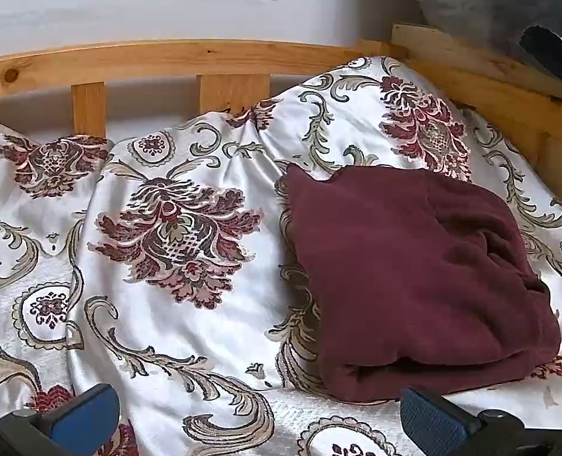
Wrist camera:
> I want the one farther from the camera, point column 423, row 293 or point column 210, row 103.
point column 210, row 103
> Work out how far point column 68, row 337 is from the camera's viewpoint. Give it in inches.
approx. 11.3 in
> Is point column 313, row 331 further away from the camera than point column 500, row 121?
no
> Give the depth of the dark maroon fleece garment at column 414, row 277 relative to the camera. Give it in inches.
approx. 12.9 in
